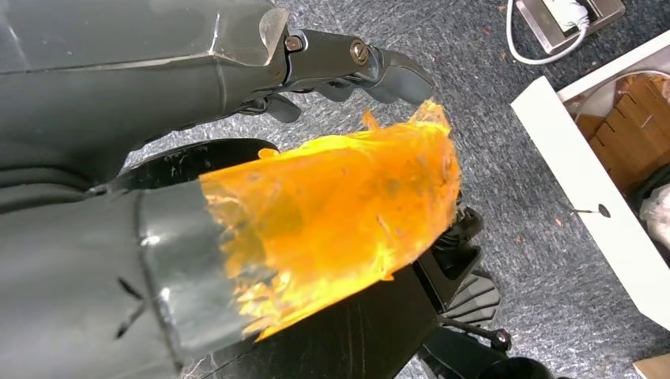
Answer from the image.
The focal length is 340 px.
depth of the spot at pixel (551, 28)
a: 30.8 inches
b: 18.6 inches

b

